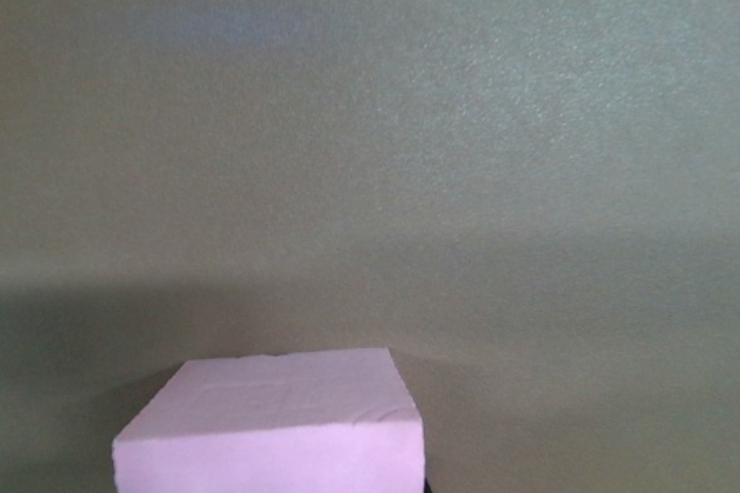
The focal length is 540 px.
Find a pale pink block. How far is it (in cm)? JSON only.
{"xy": [261, 448], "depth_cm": 10.1}
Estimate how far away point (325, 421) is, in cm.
10.2
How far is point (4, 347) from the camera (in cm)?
16.4
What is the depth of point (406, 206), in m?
0.158
